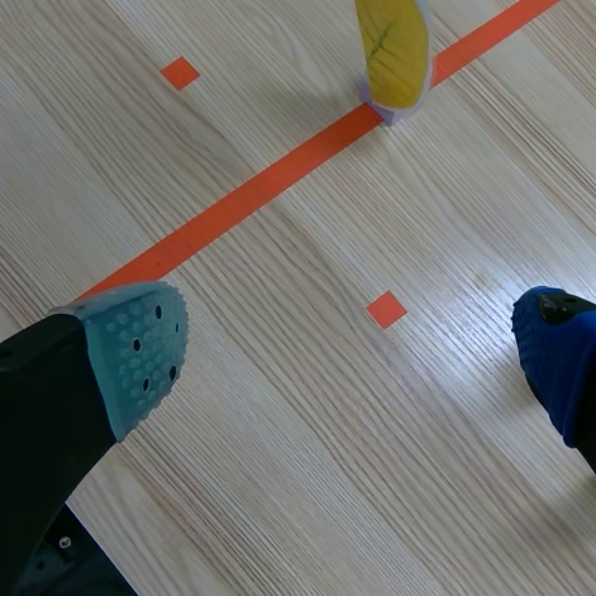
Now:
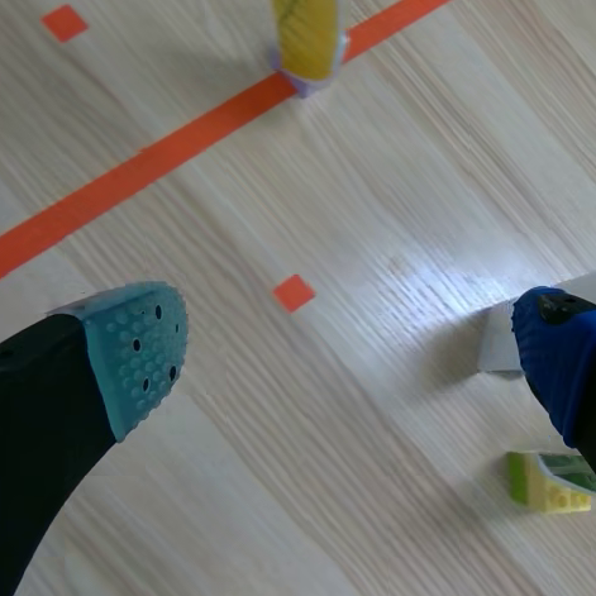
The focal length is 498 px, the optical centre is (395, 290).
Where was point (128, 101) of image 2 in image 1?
[234, 138]
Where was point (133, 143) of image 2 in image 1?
[239, 175]
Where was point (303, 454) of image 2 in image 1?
[399, 467]
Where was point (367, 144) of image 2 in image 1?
[451, 166]
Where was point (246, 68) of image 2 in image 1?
[336, 102]
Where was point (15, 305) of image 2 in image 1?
hidden
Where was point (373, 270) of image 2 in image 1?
[461, 286]
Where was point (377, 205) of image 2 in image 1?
[463, 224]
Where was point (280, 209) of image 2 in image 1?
[371, 231]
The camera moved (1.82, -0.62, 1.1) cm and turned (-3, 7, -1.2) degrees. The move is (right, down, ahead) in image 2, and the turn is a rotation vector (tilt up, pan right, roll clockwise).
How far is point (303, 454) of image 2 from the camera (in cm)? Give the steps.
Same point in image 1: (399, 467)
Lens distortion: small
With the camera's turn undone = (399, 467) rotated by (3, -7, 1.2) degrees = (335, 439)
Parallax in x = 335 − 303 = 32 px
Pixels from centre = 335 − 395 = -60 px
Depth = (focal length × move right − pixels from centre × move ahead) ÷ parallax = (498 × 1.82 − (-60) × 1.1) ÷ 32 = (906.36 − (-66)) ÷ 32 = 972.36 ÷ 32 = 30.4 cm
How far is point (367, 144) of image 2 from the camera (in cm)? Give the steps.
Same point in image 1: (451, 166)
Lens distortion: small
With the camera's turn undone = (451, 166) rotated by (3, -7, 1.2) degrees = (393, 139)
Parallax in x = 393 − 367 = 26 px
Pixels from centre = 393 − 395 = -2 px
Depth = (focal length × move right − pixels from centre × move ahead) ÷ parallax = (498 × 1.82 − (-2) × 1.1) ÷ 26 = (906.36 − (-2.2)) ÷ 26 = 908.56 ÷ 26 = 34.9 cm
